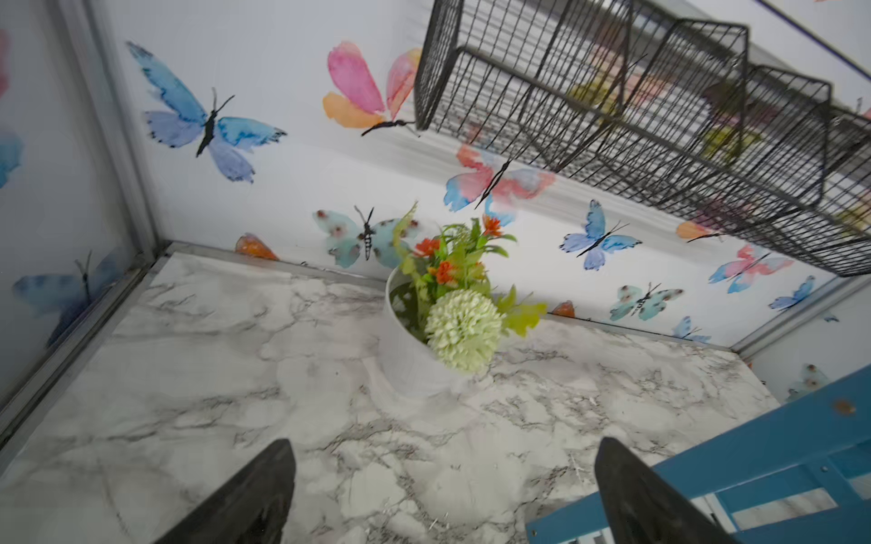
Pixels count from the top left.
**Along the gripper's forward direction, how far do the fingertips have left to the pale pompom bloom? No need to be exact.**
Around 141 mm

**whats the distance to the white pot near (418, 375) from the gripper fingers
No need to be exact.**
Around 218 mm

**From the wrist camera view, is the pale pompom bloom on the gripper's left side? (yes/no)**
No

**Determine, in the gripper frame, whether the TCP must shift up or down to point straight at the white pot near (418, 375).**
Down

